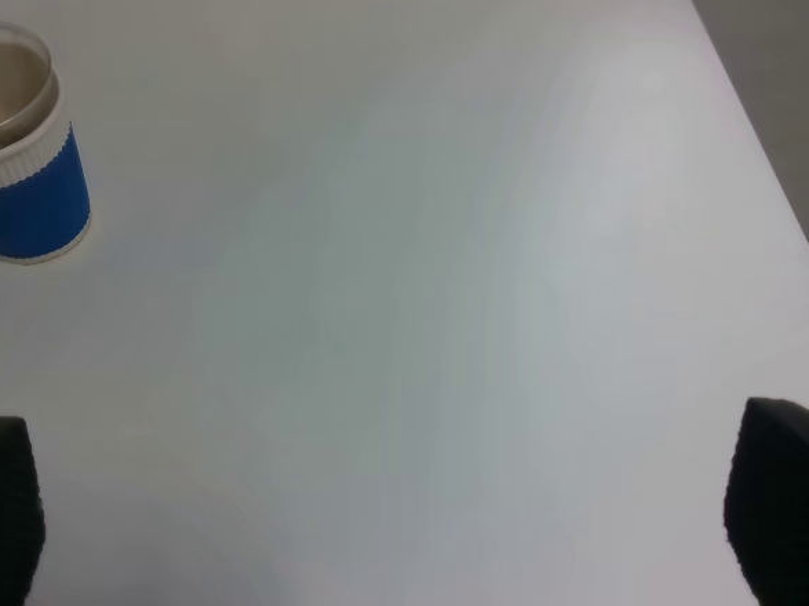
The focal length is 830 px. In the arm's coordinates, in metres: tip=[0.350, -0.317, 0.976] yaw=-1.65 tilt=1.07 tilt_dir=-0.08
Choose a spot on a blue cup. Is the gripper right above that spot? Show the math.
Blue cup: pixel (10, 192)
Spot straight below the gripper: below the picture
Error right in the picture: about -0.159 m
Error up in the picture: about 0.209 m
Picture right, in the arm's axes = (cos(yaw), sin(yaw)) = (cos(-1.65), sin(-1.65)) = (-0.079, -0.997)
Picture up, in the arm's axes = (-sin(yaw), cos(yaw)) = (0.997, -0.079)
Move = error right * picture right + error up * picture up = -0.159 * (-0.079, -0.997) + 0.209 * (0.997, -0.079) = (0.221, 0.142) m
New position = tip + move = (0.350, -0.317) + (0.221, 0.142) = (0.571, -0.175) m
Distance to move = sqrt(0.221^2 + 0.142^2) = 0.263 m
Lined up (within 0.02 m)? 0.263 >= 0.02, so no
